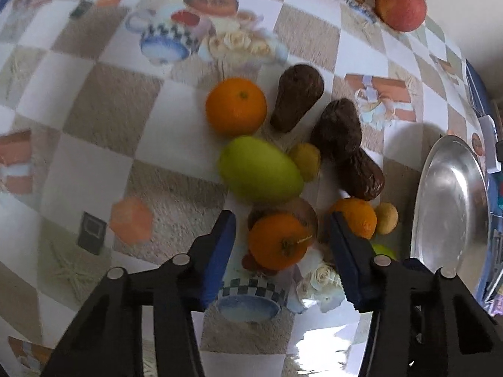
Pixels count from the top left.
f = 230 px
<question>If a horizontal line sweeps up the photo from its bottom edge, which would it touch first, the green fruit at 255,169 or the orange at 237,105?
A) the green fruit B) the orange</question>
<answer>A</answer>
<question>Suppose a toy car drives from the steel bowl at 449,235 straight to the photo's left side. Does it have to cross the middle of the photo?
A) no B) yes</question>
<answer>B</answer>
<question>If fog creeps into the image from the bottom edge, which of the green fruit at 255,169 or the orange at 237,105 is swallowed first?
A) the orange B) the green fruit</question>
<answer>B</answer>
